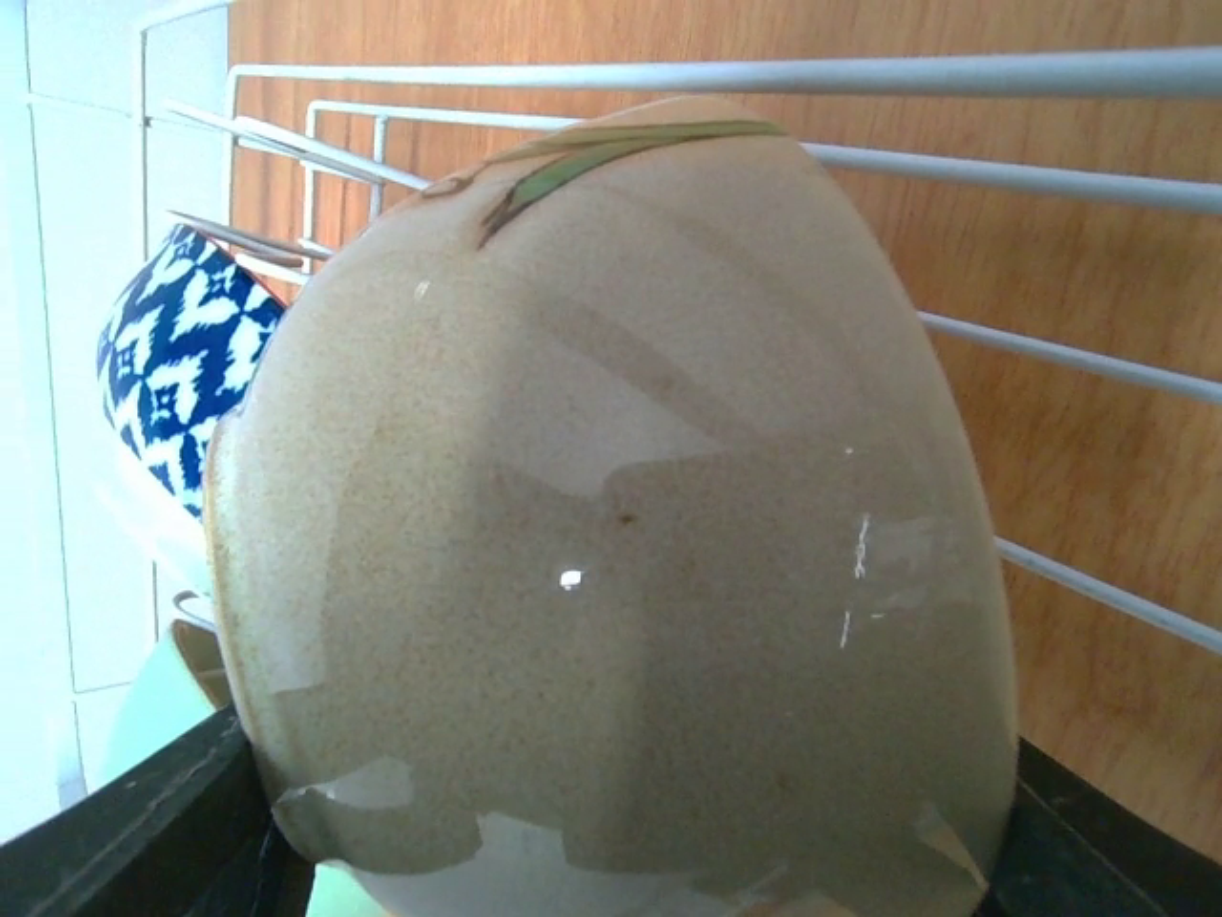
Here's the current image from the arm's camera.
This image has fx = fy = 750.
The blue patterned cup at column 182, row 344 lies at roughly fifteen centimetres from the camera.
